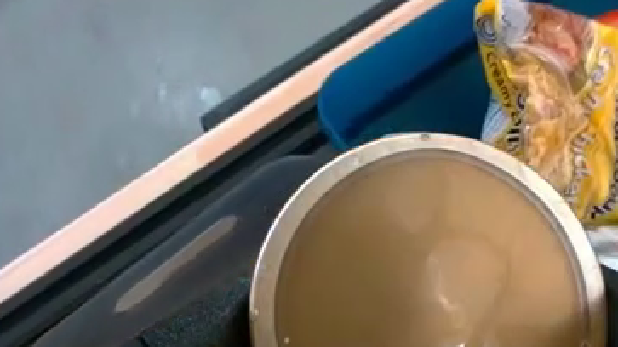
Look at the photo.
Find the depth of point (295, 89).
0.298 m from the camera.
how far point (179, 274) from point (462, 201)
~0.165 m
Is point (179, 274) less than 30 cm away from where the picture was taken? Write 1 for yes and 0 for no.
1
